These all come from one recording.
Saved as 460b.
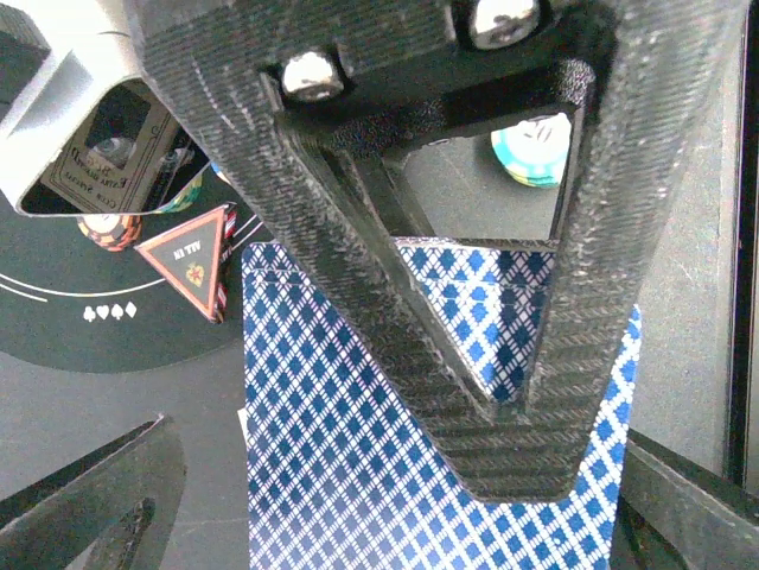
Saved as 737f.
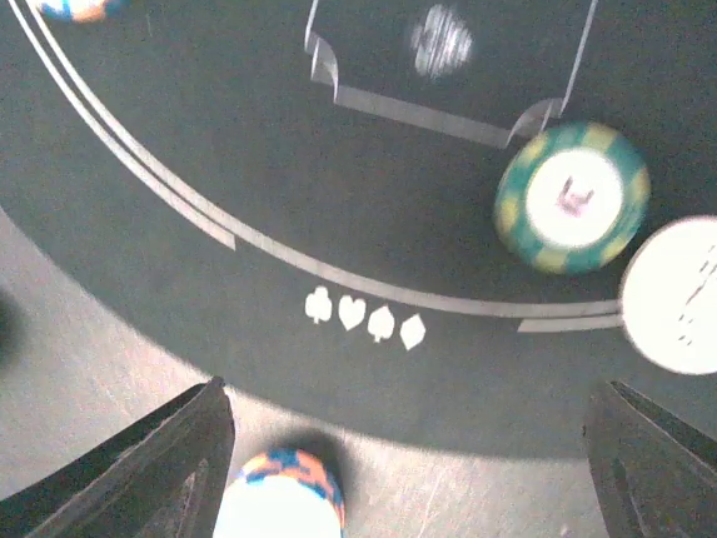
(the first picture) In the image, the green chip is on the right.
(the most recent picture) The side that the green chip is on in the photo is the right.
